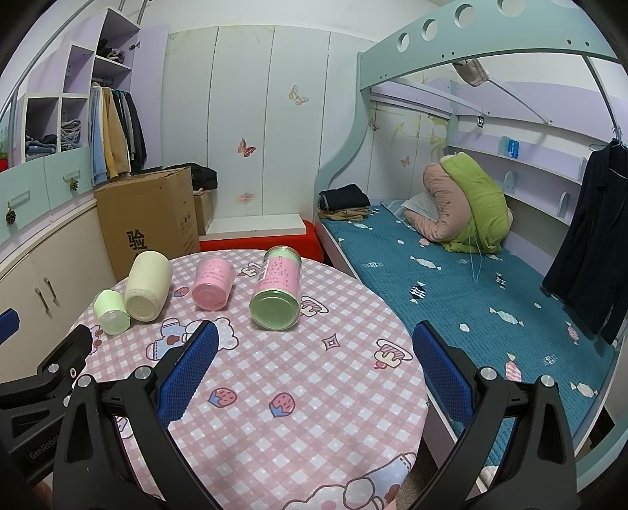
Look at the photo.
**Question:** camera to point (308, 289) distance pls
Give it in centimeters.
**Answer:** Looks like 41.9 centimeters.

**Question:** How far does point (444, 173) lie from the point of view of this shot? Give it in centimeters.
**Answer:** About 132.0 centimeters.

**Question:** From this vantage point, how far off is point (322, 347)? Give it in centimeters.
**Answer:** Somewhere near 30.3 centimeters.

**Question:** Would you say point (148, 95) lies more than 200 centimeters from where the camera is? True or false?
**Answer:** False

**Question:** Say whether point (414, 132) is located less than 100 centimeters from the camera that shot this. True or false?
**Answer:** False

